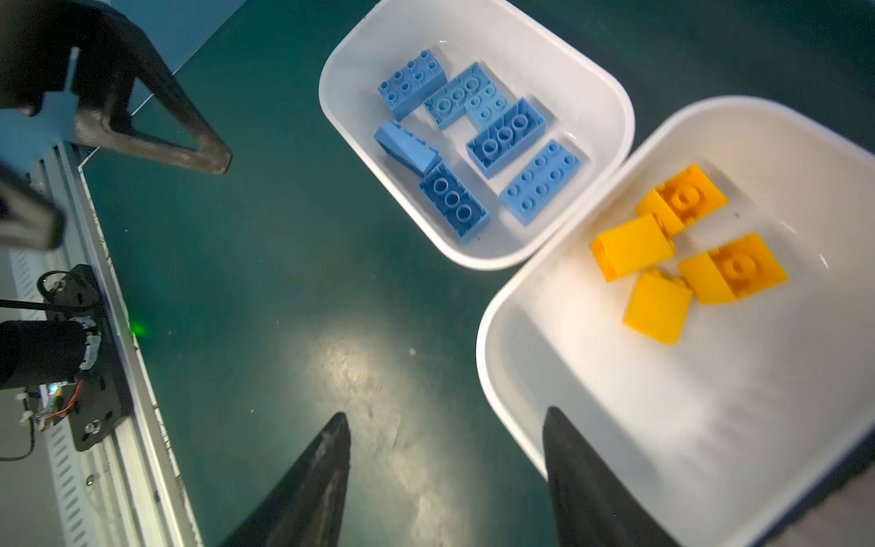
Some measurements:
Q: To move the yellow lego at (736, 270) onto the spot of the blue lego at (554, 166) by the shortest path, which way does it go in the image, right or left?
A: left
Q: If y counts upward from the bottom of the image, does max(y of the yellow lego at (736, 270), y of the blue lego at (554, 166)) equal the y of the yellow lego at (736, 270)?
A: no
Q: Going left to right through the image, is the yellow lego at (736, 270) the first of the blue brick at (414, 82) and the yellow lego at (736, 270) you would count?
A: no
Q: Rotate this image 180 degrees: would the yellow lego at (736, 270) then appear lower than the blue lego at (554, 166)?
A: no
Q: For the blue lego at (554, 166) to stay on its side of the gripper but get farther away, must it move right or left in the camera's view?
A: right
